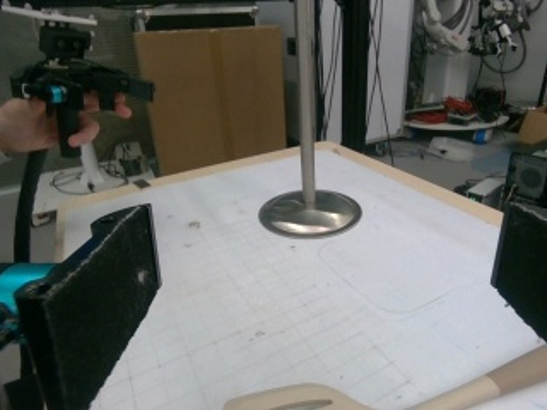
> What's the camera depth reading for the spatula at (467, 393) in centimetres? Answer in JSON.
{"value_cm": 26}
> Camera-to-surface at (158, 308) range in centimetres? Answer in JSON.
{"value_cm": 38}
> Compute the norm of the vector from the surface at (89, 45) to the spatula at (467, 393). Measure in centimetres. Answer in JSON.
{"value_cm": 53}
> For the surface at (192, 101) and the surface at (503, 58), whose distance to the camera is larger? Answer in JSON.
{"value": "surface at (503, 58)"}
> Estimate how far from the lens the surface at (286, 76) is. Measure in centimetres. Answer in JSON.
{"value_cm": 252}
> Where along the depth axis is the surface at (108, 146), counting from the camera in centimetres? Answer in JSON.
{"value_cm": 254}
